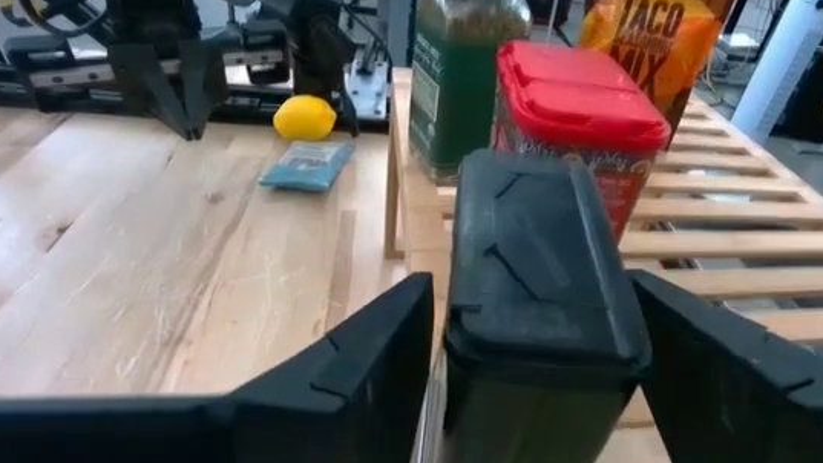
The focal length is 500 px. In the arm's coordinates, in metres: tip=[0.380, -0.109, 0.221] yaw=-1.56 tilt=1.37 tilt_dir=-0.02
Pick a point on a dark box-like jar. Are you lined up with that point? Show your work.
Dark box-like jar: at (544, 292)
Going straight down, the gripper lands at: (531, 301)
Error right in the image ≈ -0.003 m
Error up in the image ≈ -0.018 m
Image right, in the arm's axes = (cos(yaw), sin(yaw)) = (cos(-1.56), sin(-1.56)) = (0.011, -1.000)
Image up, in the arm's axes = (-sin(yaw), cos(yaw)) = (1.000, 0.011)
Move = error right · image right + error up · image up = -0.003 · (0.011, -1.000) + (-0.018) · (1.000, 0.011) = (-0.018, 0.003) m
Target = tip + move = (0.380, -0.109) + (-0.018, 0.003) = (0.362, -0.106) m
Distance to move = √((-0.018)² + 0.003²) = 0.018 m
Lined up (within 0.02 m)? 0.018 < 0.02, so yes
